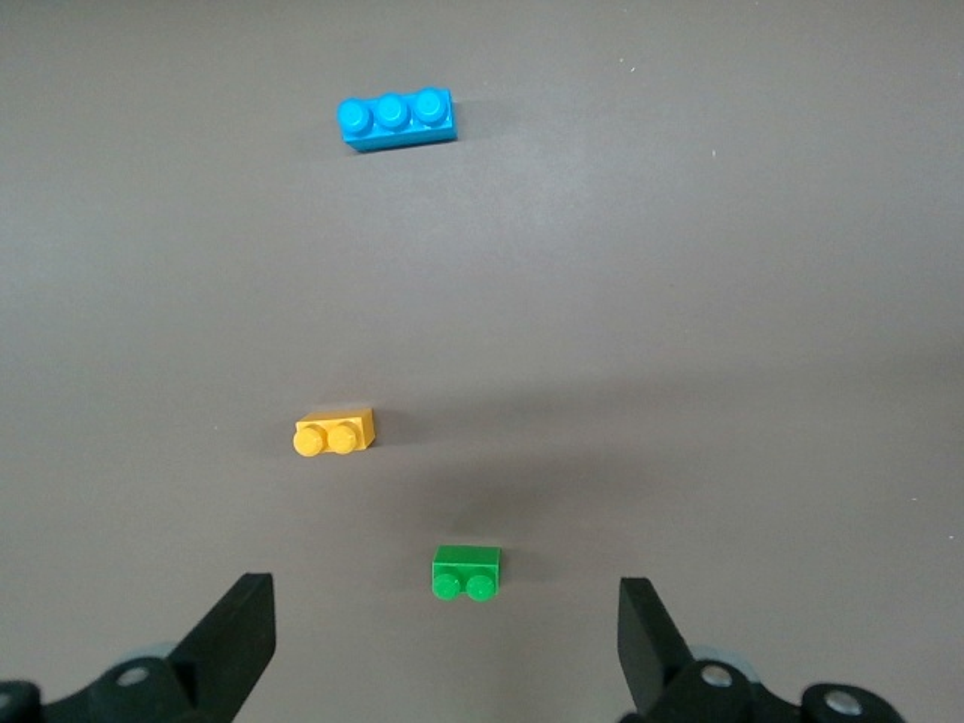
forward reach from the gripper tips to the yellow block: 14.0 in
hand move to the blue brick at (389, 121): 2.8 in left / 9.3 in up / 13.2 in forward
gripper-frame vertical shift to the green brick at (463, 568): 6.3 in down
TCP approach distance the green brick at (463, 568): 14.6 in
